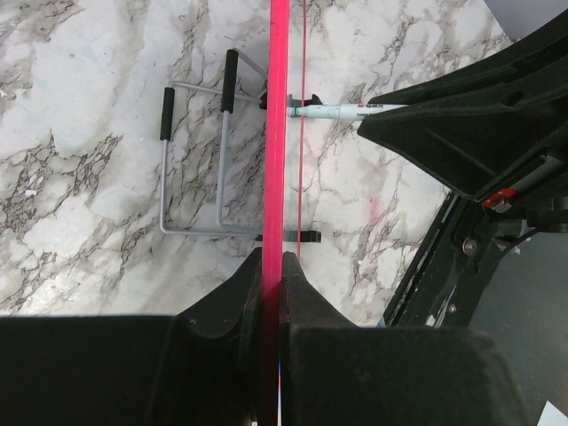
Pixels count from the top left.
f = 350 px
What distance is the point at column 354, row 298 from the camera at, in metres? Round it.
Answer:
I'd estimate 0.44 m.
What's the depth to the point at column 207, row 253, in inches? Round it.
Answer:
Estimated at 14 in.
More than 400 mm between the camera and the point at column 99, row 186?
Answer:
No
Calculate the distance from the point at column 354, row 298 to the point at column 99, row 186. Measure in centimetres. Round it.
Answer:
Looks like 32 cm.
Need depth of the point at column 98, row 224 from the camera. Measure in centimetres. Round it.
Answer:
Somewhere near 32 cm.
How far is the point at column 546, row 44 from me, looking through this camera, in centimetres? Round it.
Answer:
It's roughly 16 cm from the lens.
